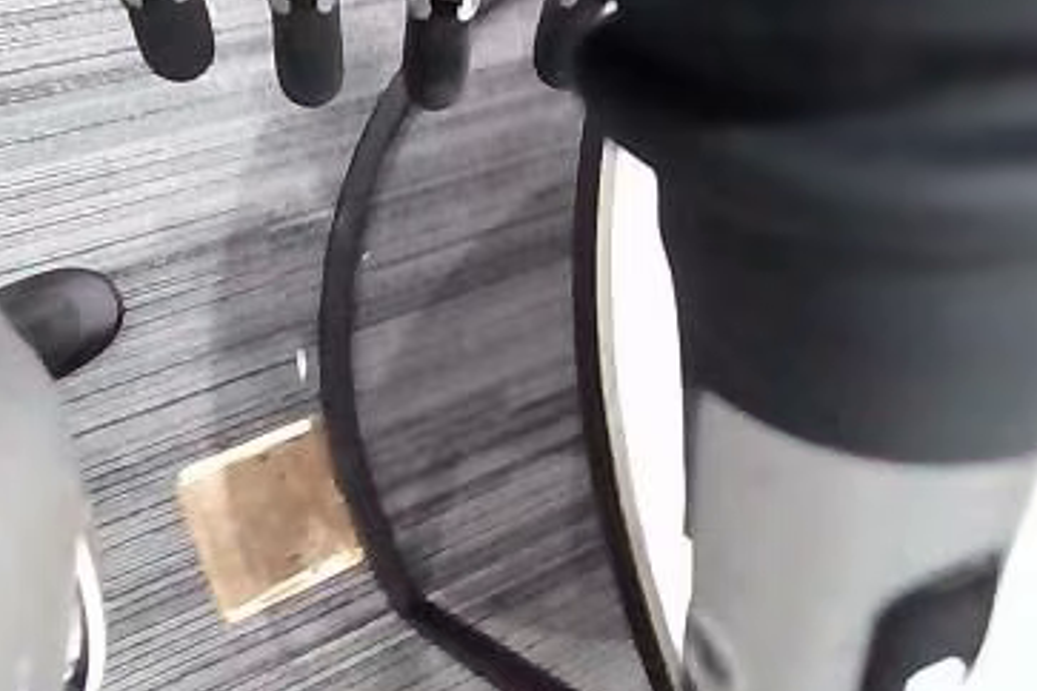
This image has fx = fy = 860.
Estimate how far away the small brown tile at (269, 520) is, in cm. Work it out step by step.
Actual size ≈ 10.5 cm
Edge pixels: (240, 447), (299, 593)
Size in the image = √((299 - 240)² + (593 - 447)²) = 157 px
Distance from the camera = focal length × actual size / size in the image = 860 × 10.5 / 157 = 57.5 cm
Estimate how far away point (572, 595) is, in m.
0.628
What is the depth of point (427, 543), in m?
0.612
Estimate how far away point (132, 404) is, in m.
0.545
